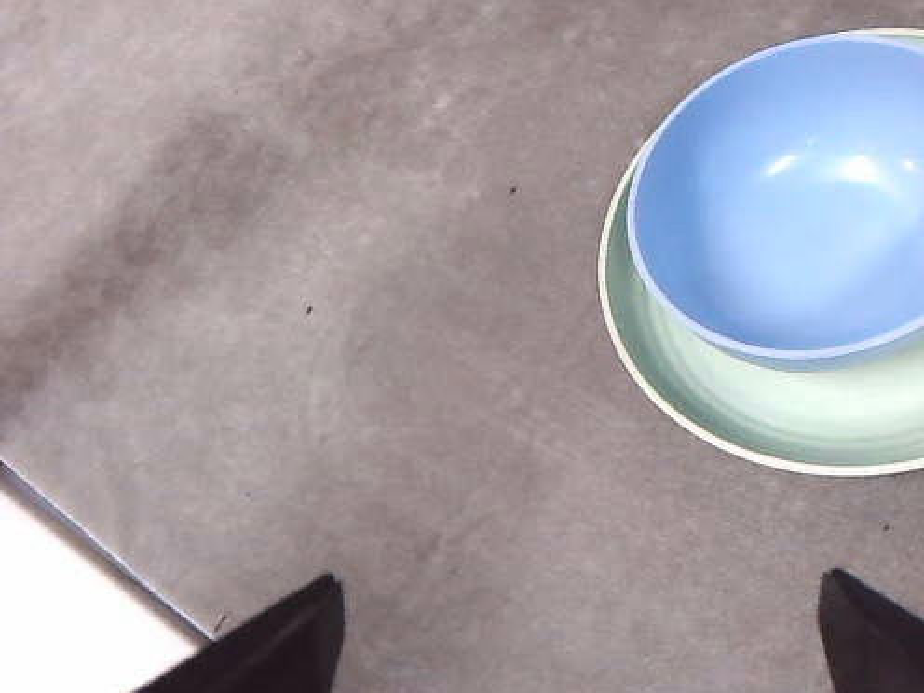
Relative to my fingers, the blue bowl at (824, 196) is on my right.
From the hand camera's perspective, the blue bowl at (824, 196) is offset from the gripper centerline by 21 millimetres up.
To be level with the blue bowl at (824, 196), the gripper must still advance 270 millimetres.
